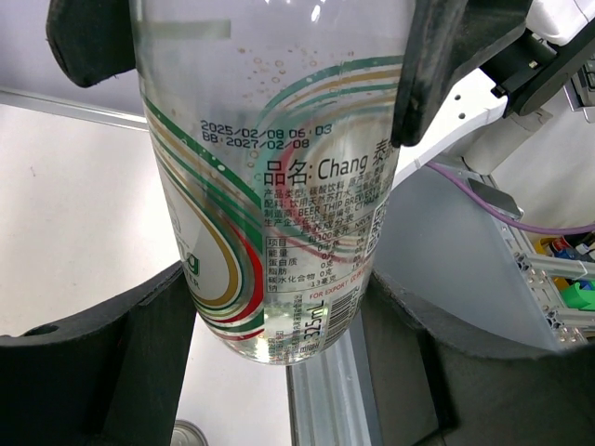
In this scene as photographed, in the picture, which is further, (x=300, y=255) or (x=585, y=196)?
(x=585, y=196)

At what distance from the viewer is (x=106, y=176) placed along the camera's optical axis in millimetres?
517

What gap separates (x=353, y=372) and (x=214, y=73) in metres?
0.467

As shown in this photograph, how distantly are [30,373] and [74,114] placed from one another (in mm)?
634

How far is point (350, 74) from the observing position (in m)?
0.062

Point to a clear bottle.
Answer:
(270, 186)

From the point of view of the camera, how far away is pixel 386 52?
0.062 m

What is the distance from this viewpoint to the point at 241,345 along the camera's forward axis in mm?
114

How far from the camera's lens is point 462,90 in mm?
394

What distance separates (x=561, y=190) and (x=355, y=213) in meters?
1.259

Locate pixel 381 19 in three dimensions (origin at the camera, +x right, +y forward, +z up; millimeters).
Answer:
(14, 60, 34)

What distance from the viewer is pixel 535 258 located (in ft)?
2.452

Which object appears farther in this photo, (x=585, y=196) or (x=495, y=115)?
(x=585, y=196)

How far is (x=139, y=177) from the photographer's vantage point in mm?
537

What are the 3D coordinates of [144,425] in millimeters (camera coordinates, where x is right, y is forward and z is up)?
(-39, 93, -51)

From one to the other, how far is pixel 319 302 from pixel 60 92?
2.266 ft

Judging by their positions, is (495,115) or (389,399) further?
(495,115)

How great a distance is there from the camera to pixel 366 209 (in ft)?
0.281
